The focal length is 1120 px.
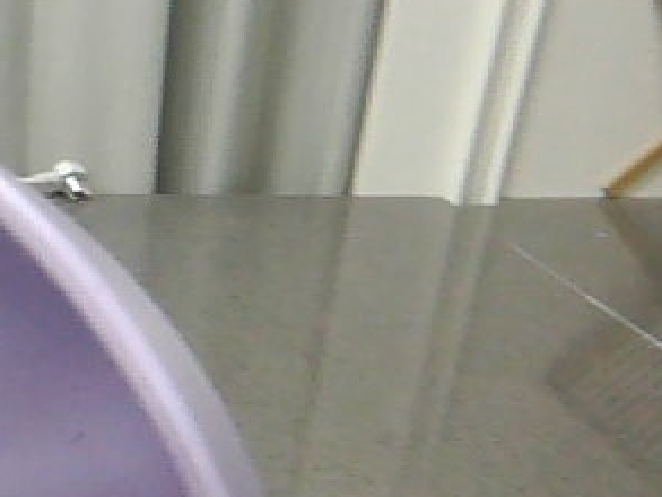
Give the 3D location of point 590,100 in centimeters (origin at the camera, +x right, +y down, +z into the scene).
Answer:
(30.1, -17.0, 132.9)

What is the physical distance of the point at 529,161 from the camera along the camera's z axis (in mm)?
1329

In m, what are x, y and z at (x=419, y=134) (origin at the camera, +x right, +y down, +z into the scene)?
(0.099, -0.126, 1.261)

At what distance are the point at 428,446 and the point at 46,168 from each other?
0.54 meters

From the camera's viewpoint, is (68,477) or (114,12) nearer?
(68,477)

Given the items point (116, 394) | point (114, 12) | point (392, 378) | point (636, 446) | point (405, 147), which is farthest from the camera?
point (405, 147)

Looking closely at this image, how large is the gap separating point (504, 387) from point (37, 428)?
0.74m

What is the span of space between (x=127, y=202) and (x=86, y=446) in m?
1.02

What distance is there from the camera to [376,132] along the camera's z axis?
1.24 metres

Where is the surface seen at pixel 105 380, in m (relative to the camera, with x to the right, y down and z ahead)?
(-0.026, 0.015, 0.128)

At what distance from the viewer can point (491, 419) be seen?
80.5cm

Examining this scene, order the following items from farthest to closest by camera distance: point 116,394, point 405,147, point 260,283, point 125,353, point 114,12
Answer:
point 405,147 > point 114,12 > point 260,283 > point 116,394 > point 125,353

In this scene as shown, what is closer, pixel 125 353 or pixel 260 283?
pixel 125 353

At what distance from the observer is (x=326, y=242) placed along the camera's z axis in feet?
3.61

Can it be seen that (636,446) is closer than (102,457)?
No

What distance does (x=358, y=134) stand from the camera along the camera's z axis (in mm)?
1247

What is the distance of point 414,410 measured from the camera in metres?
0.80

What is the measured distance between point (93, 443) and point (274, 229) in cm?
99.1

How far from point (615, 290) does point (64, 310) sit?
1.00 meters

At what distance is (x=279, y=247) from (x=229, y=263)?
71mm

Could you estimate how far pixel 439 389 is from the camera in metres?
0.84

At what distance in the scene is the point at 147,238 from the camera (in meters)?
1.05

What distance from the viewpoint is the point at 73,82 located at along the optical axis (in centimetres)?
110.7
